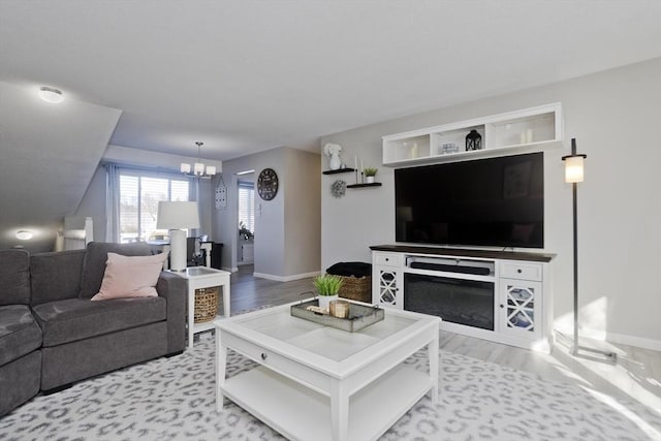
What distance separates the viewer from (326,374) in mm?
1314

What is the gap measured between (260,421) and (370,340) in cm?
73

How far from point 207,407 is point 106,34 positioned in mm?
2569

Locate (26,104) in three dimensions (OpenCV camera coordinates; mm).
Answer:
(-3063, -1165, 3254)

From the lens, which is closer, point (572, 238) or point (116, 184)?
point (572, 238)

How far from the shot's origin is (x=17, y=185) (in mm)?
4133

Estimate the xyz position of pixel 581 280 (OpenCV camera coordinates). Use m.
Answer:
(2.31, 0.55, 2.96)

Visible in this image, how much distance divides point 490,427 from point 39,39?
3827mm

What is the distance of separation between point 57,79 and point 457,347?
433cm

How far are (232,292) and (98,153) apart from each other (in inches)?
102

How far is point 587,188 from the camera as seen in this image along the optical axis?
2953 mm

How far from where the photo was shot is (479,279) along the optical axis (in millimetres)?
3014

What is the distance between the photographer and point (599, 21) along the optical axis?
2.16 meters

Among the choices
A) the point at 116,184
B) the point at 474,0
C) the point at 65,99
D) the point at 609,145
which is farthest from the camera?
the point at 116,184

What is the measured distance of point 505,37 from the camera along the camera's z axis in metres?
2.35

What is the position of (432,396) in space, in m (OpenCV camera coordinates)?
(0.60, 1.03, 1.90)

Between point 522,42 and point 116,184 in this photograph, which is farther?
point 116,184

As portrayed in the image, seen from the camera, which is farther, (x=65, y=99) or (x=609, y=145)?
(x=65, y=99)

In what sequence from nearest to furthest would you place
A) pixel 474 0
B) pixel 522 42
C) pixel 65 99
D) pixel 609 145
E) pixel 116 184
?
1. pixel 474 0
2. pixel 522 42
3. pixel 609 145
4. pixel 65 99
5. pixel 116 184

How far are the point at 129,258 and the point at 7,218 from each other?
3560 mm

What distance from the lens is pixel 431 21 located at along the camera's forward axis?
2150 millimetres

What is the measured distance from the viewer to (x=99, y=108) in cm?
368

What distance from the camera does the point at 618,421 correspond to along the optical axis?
1.72 metres
